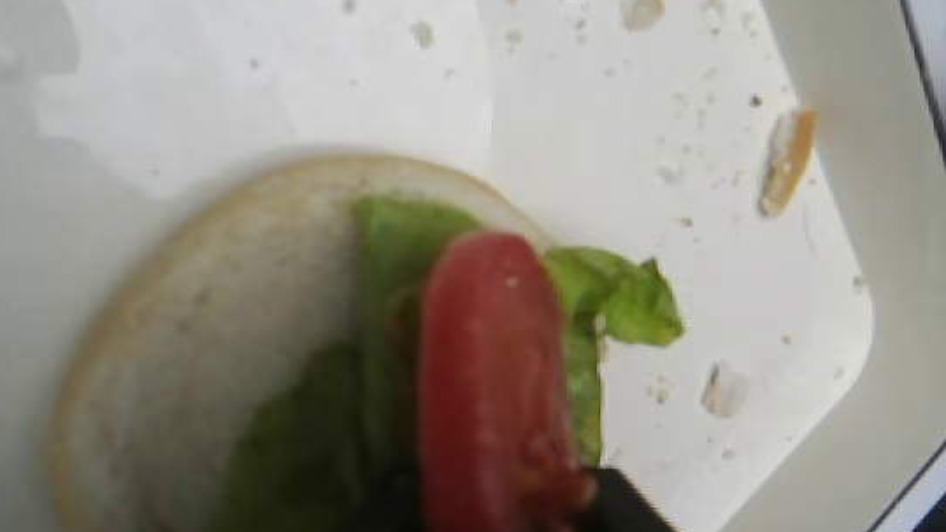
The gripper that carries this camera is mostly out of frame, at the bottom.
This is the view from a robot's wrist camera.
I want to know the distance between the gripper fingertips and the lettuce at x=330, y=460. I'd put it at 0.032m.
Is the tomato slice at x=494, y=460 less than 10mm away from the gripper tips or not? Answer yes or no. No
